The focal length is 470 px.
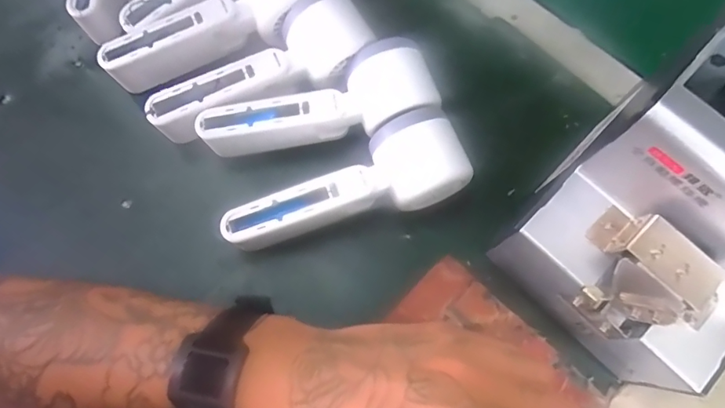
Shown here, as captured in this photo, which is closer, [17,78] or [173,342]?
[173,342]

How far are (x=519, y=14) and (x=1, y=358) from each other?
1.389 ft

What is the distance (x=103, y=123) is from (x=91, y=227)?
80mm

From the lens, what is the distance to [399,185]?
30.7 centimetres

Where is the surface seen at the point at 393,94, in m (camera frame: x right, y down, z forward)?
(0.021, -0.074, 0.319)

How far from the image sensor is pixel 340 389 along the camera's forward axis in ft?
0.721

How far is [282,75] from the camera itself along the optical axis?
329 millimetres

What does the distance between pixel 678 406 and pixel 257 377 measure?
0.907ft

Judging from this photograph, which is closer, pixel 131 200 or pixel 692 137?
pixel 692 137

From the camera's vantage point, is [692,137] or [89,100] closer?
[692,137]

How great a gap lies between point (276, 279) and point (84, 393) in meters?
0.133

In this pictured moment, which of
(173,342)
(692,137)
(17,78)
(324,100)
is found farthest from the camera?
(17,78)

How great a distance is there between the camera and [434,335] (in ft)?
0.781

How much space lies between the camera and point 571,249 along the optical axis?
0.853 feet

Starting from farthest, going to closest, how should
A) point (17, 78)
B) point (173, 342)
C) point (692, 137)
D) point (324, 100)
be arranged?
point (17, 78), point (324, 100), point (173, 342), point (692, 137)

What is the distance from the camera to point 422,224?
0.339 m

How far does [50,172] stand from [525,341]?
342 millimetres

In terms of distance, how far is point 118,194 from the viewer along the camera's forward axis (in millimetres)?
337

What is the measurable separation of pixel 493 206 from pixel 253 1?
0.228 meters

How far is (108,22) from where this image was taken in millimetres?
334

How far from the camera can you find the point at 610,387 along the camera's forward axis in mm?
312

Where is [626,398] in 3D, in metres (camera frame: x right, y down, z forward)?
(0.175, 0.129, 0.312)

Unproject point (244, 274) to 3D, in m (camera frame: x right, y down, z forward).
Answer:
(-0.084, 0.050, 0.333)
